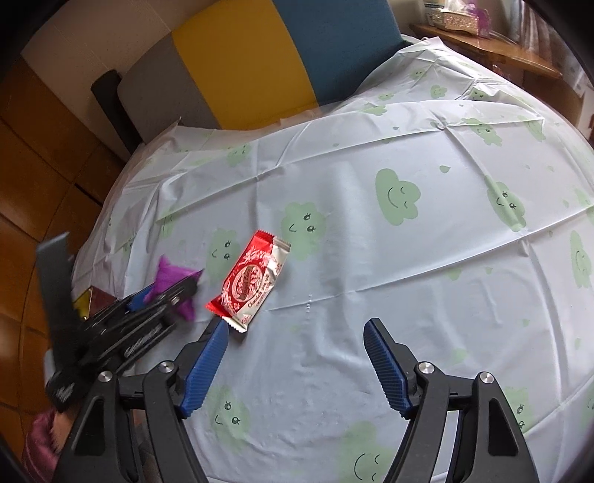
1. Give the depth of the point at (291, 420) relative to the camera.
143 millimeters
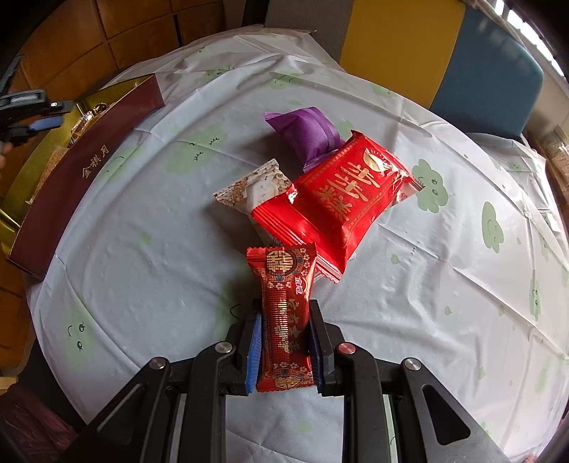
2. Give the depth of the large red packet at (341, 210) relative to the camera.
121 millimeters
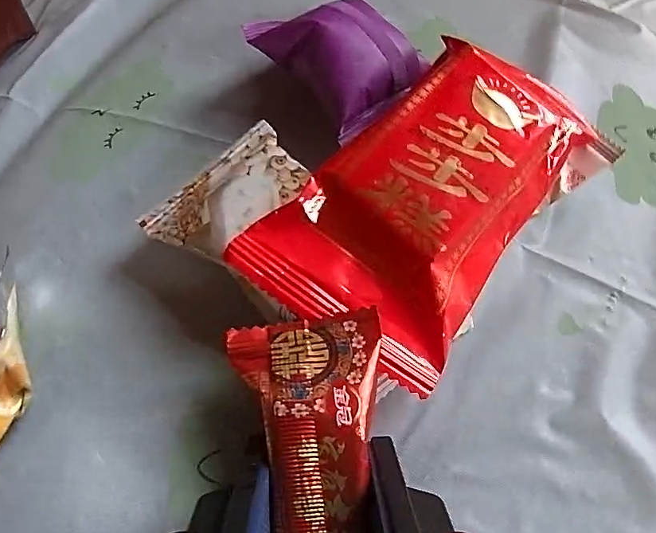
3. Give the depth of the big red packet at (432, 199) relative to the camera.
124 millimeters
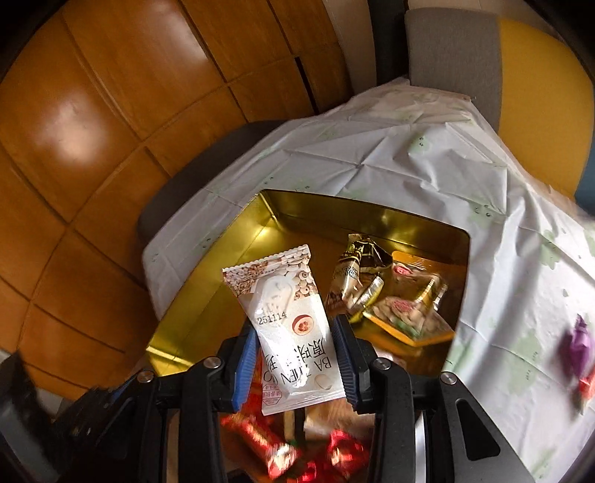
4. Give the depth of the gold tin at (372, 217) relative to the camera.
238 millimeters
